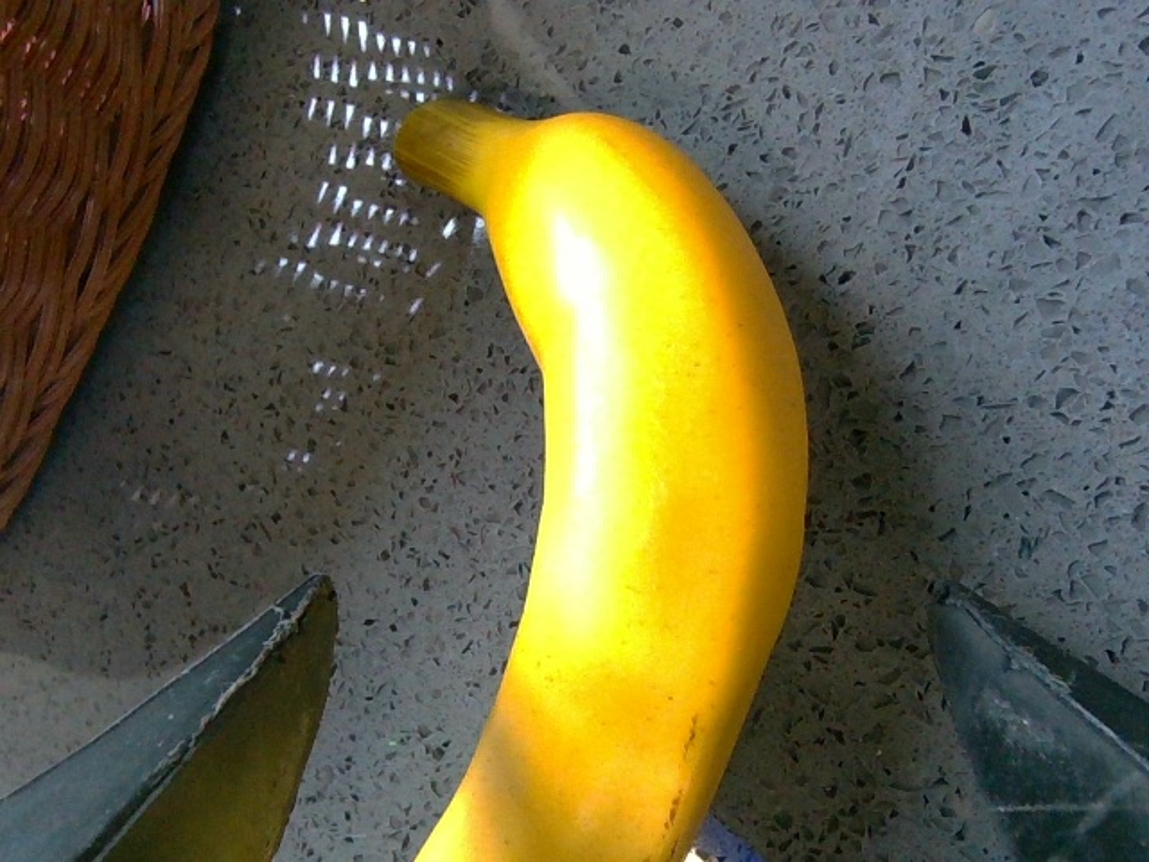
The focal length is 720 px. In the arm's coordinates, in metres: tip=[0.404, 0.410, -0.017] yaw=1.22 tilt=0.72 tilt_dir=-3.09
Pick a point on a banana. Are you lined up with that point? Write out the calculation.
Banana: pixel (640, 291)
Going straight down, the gripper lands at: (631, 600)
Gap right in the picture: about 0.003 m
Gap up in the picture: about 0.041 m
Picture right, in the arm's axes = (cos(yaw), sin(yaw)) = (cos(1.22), sin(1.22)) = (0.344, 0.939)
Picture up, in the arm's axes = (-sin(yaw), cos(yaw)) = (-0.939, 0.344)
Move = gap right * picture right + gap up * picture up = 0.003 * (0.344, 0.939) + 0.041 * (-0.939, 0.344) = (-0.037, 0.017) m
Target = tip + move = (0.404, 0.410) + (-0.037, 0.017) = (0.367, 0.427) m
Length of the move = sqrt((-0.037)^2 + 0.017^2) = 0.041 m
Lined up (within 0.02 m)? 0.041 >= 0.02, so no
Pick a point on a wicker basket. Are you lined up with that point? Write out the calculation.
Wicker basket: pixel (101, 76)
Going straight down, the gripper lands at: (631, 600)
Gap right in the picture: about -0.104 m
Gap up in the picture: about 0.094 m
Picture right, in the arm's axes = (cos(yaw), sin(yaw)) = (cos(1.22), sin(1.22)) = (0.344, 0.939)
Picture up, in the arm's axes = (-sin(yaw), cos(yaw)) = (-0.939, 0.344)
Move = gap right * picture right + gap up * picture up = -0.104 * (0.344, 0.939) + 0.094 * (-0.939, 0.344) = (-0.124, -0.065) m
Target = tip + move = (0.404, 0.410) + (-0.124, -0.065) = (0.280, 0.345) m
Length of the move = sqrt((-0.124)^2 + (-0.065)^2) = 0.140 m
Lined up (within 0.02 m)? 0.140 >= 0.02, so no
